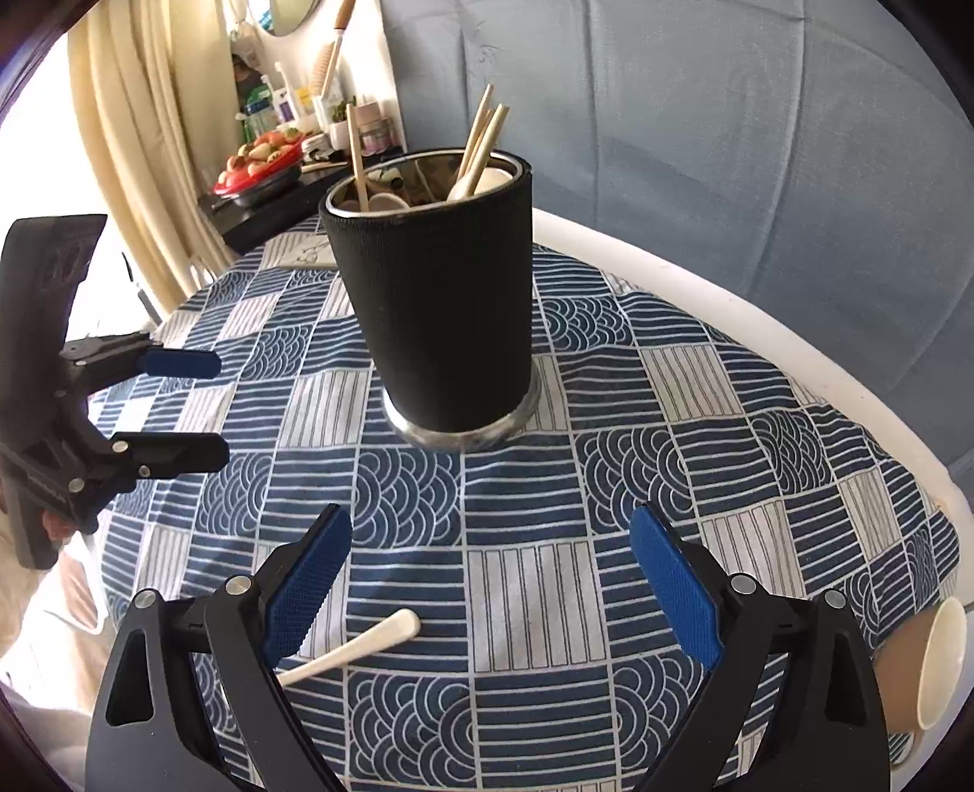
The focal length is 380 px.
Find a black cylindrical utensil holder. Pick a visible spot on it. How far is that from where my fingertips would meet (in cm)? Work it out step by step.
Where the fingertips would meet: at (488, 508), depth ≈ 12.9 cm
Black cylindrical utensil holder: at (437, 279), depth ≈ 15.2 cm
Forward = object depth − fingertip depth = 15.2 − 12.9 = 2.3 cm
Right of the fingertips ≈ -2.1 cm
Down from the fingertips ≈ -9.0 cm
Total distance = √(forward² + right² + down²) = √(2.3² + (-2.1)² + (-9.0)²) = 9.5 cm
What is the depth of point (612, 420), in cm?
25.3
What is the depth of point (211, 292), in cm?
41.6
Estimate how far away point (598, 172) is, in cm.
34.4
